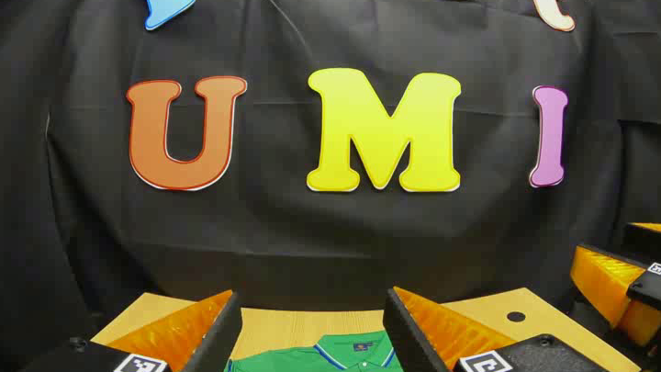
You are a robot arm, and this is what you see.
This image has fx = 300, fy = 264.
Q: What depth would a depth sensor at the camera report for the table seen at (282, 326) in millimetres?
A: About 620mm.
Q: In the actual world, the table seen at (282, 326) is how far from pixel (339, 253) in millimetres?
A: About 247mm.
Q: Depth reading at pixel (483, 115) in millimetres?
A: About 679mm.
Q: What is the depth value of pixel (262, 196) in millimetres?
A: About 646mm.
